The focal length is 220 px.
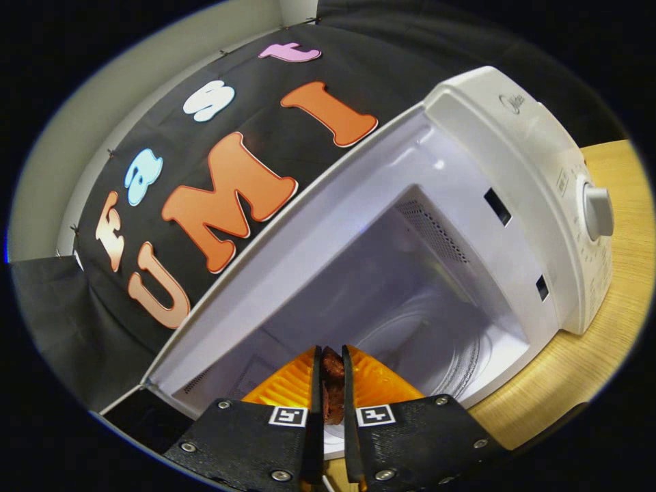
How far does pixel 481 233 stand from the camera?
93mm

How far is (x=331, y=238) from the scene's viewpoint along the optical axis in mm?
92

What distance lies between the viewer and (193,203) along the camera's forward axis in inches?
21.94

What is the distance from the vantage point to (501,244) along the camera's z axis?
0.092 m

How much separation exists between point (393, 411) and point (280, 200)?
0.554 metres

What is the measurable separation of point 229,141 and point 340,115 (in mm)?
339

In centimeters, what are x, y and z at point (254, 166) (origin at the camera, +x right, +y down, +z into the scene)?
(-20.4, -25.1, 54.4)

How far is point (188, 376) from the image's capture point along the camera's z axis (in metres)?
0.099

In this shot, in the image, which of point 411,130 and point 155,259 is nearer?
point 411,130

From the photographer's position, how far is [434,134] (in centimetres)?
8.4

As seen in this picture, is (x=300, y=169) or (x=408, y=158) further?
(x=300, y=169)

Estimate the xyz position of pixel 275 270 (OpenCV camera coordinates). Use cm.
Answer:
(-2.3, 1.2, 9.3)

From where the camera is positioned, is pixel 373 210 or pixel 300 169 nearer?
pixel 373 210

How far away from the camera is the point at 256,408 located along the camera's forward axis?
0.193 feet

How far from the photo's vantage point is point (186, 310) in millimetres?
588

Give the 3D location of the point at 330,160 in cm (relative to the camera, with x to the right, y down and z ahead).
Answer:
(0.6, -25.8, 53.8)

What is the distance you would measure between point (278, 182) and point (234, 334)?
519mm

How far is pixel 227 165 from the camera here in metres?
0.546

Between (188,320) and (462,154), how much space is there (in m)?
0.173

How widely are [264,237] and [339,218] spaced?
3.4cm

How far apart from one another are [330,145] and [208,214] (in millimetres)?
407
